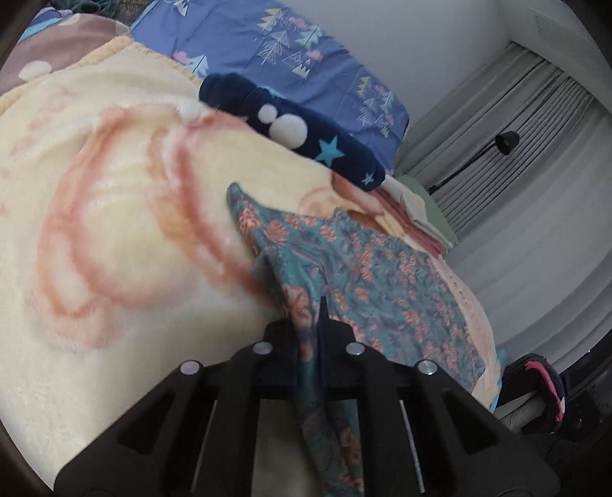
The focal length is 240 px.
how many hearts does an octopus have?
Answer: An octopus has three hearts.
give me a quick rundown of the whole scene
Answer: It's a tilted view of a bed with a cream, reddish-patterned blanket and several pieces of fabric on it. A black gripper is in the foreground at a piece of floral cloth. Pale curtains and a black lamp-like object on an arm are in the background.
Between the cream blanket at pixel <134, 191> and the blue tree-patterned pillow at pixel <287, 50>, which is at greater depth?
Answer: the blue tree-patterned pillow
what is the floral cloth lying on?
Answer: the cream blanket
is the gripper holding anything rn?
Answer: Yes, it has a bunched edge of the blue-grey floral cloth between its fingers.
